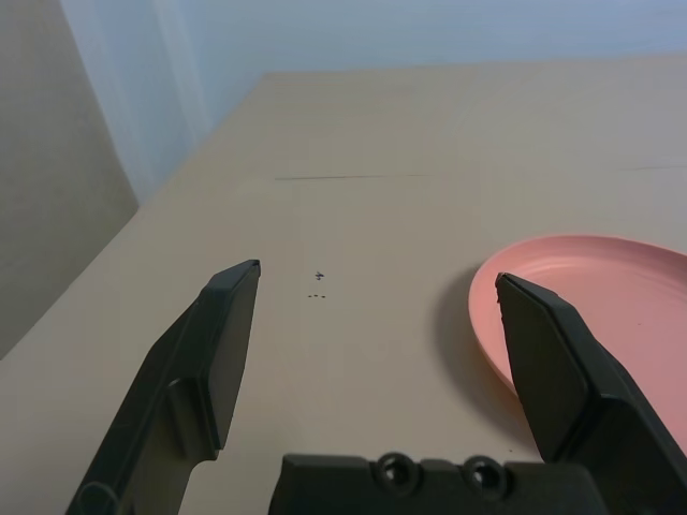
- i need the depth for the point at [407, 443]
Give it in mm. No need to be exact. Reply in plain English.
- 222 mm.
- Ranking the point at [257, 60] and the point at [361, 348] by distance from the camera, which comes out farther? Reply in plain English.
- The more distant is the point at [257, 60].
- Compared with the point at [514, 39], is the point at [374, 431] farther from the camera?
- No.
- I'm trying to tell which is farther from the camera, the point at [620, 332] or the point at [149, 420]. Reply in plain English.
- the point at [620, 332]
